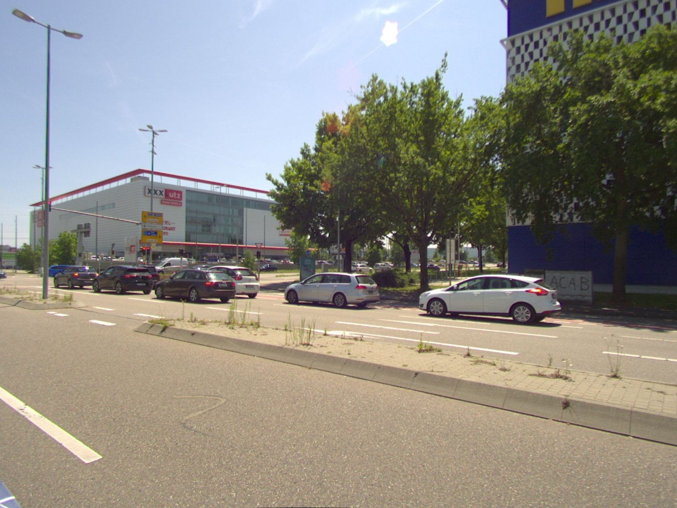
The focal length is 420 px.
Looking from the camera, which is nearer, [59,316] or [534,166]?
[59,316]

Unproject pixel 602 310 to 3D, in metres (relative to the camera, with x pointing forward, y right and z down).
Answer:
(18.99, 11.24, 2.37)

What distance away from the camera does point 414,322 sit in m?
12.6

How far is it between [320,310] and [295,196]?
20.4m

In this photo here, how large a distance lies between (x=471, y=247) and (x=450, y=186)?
4782 cm

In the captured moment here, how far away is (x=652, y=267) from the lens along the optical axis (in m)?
32.2

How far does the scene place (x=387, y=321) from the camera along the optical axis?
1269 centimetres

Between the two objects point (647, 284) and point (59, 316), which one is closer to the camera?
point (59, 316)

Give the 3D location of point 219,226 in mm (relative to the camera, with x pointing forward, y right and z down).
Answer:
(58615, -16862, -3763)

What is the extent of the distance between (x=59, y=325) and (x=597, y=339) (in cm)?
1266

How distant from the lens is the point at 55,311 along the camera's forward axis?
12387 mm

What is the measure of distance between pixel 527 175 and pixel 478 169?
4.08 metres

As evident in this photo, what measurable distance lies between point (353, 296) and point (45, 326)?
1043cm

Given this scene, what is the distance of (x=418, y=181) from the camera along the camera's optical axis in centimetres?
2620

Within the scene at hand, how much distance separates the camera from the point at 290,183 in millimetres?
35199

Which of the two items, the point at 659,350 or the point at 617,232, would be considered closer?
the point at 659,350

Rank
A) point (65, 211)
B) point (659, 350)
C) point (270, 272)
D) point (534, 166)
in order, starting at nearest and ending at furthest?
point (659, 350), point (534, 166), point (65, 211), point (270, 272)

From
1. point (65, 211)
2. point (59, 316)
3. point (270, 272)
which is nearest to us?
point (59, 316)

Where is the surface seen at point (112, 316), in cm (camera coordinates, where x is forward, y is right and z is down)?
(1130, -630, 169)

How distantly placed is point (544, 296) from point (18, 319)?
14611 mm

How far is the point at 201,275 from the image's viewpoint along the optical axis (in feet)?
57.4

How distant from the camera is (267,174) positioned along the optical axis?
117ft

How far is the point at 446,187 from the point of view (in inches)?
982
